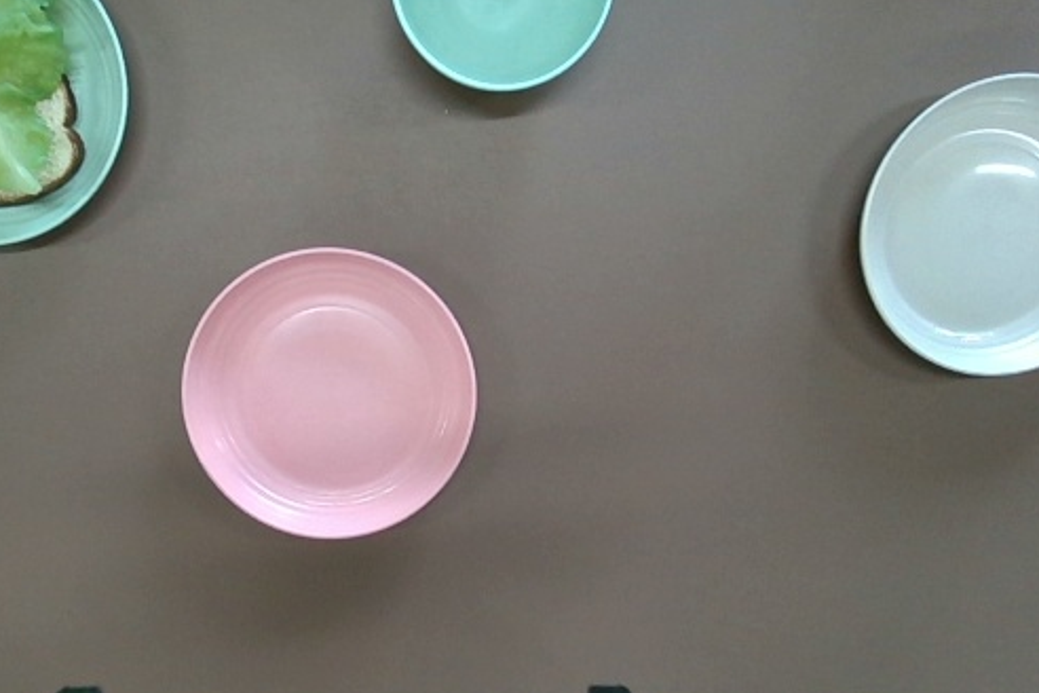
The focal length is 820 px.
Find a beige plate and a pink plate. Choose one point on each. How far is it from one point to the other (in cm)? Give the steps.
Beige plate: at (978, 222), depth ≈ 55.2 cm
Pink plate: at (328, 389), depth ≈ 57.0 cm
Gap in the image plane ≈ 45.8 cm
Depth gap = 57.0 - 55.2 = 1.8 cm
Total distance = sqrt(gap in the image plane^2 + depth gap^2) = sqrt(45.8^2 + 1.8^2) = 45.8 cm
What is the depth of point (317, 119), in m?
0.545
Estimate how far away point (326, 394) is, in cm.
57.0
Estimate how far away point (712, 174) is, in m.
0.551
